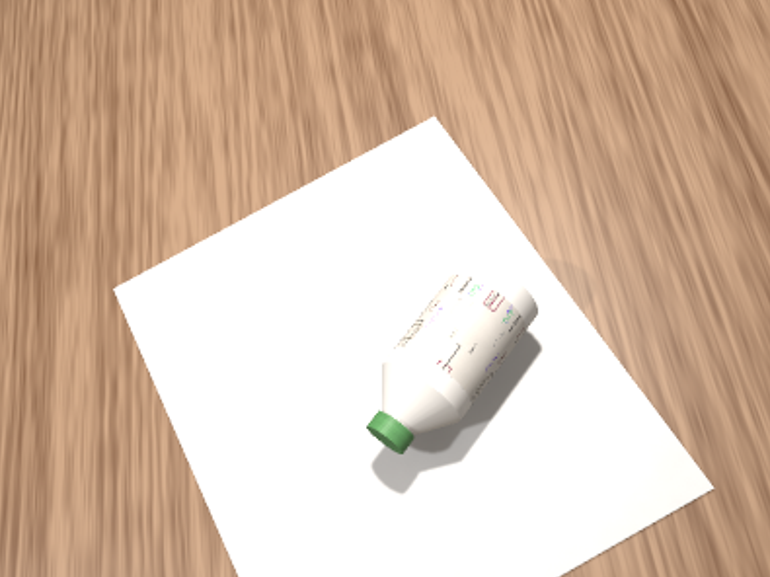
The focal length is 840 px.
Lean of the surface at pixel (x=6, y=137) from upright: 90 degrees
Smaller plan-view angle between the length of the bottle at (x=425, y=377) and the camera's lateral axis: 53 degrees
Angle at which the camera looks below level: 61 degrees
